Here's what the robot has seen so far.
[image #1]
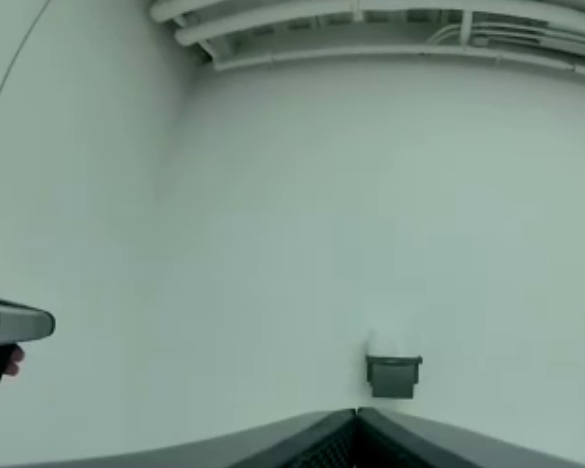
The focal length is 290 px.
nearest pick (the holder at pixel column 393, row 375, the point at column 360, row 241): the holder at pixel column 393, row 375
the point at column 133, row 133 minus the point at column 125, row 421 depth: 0.9 feet
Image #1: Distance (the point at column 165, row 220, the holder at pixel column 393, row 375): 4.5 feet
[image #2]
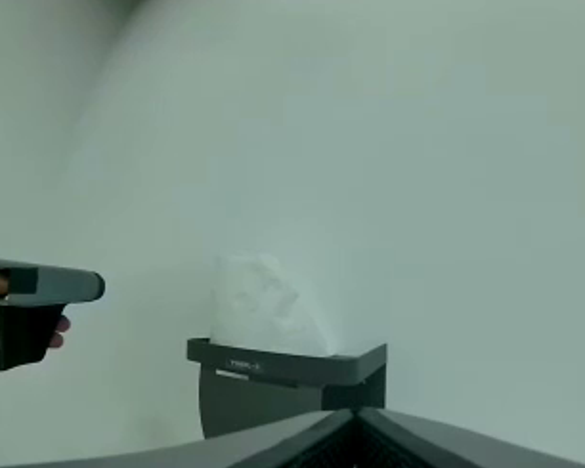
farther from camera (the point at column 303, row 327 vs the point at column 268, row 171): the point at column 268, row 171
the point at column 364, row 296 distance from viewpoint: 1.1 feet
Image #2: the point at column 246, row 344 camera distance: 0.9 feet
